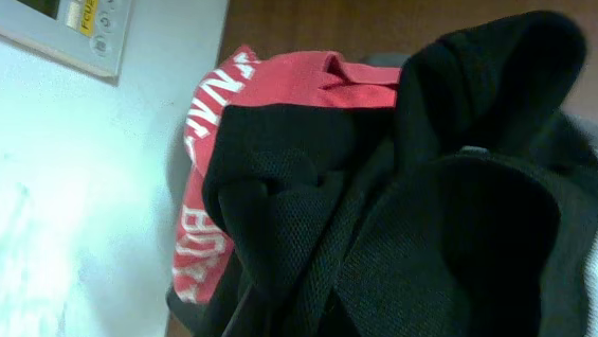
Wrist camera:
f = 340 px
* **pixel (197, 70) range from camera:** 38.8 cm
* **pixel (59, 17) distance from lens:** 24.0 cm
* **farther object (pixel (74, 268) | pixel (351, 96)):** Pixel (74, 268)
